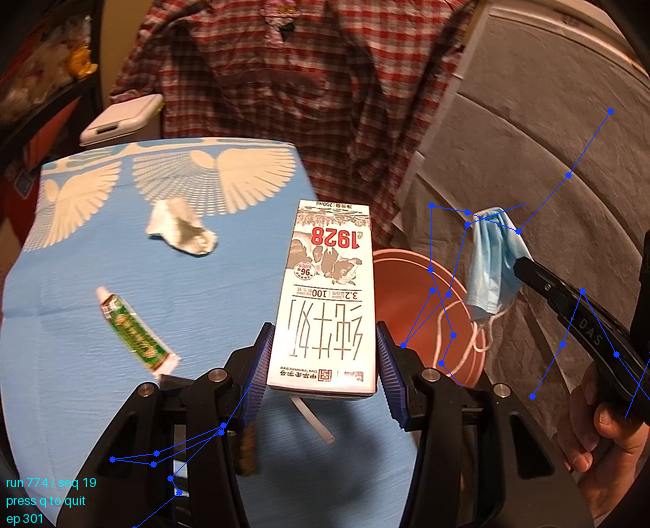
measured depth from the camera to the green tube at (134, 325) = 0.177 meters
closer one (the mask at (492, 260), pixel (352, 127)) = the mask at (492, 260)
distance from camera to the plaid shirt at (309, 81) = 0.462 meters
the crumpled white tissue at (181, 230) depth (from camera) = 0.245 meters
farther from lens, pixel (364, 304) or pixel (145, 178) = pixel (145, 178)
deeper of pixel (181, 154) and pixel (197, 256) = pixel (181, 154)
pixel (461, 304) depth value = 0.372 meters
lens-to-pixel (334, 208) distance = 0.158 meters
